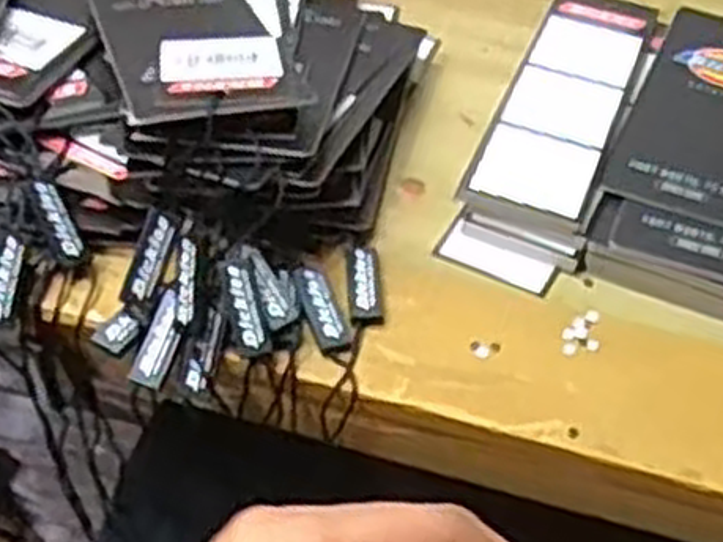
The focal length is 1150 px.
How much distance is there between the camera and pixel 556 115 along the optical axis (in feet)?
1.236

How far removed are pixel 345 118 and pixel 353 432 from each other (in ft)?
0.319

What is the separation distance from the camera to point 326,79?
0.365 metres

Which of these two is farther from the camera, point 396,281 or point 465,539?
point 396,281

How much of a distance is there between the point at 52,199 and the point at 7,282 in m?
0.027

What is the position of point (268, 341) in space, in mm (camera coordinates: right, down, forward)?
(-25, 20, 324)

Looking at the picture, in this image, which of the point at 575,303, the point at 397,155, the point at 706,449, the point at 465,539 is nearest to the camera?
the point at 465,539

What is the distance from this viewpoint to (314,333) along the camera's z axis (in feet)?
1.080

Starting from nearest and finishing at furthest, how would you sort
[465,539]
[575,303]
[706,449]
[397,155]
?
1. [465,539]
2. [706,449]
3. [575,303]
4. [397,155]

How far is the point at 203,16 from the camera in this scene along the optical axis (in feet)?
1.279

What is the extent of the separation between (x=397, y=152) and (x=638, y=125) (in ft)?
0.265

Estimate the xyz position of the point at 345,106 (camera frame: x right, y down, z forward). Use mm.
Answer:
(-4, -51, 364)

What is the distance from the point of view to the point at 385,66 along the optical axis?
15.24 inches

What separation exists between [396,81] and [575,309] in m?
0.101

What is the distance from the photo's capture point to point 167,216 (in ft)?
1.092

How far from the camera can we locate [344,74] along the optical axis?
37.3 cm

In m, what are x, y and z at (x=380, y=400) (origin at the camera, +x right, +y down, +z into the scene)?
(0.005, 0.036, 0.321)

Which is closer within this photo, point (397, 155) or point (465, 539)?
point (465, 539)

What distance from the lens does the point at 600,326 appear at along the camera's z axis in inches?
13.27

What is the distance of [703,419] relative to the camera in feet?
1.031

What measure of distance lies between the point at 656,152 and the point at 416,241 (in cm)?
8.4

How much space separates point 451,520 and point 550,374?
0.093 m

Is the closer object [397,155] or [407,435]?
[407,435]
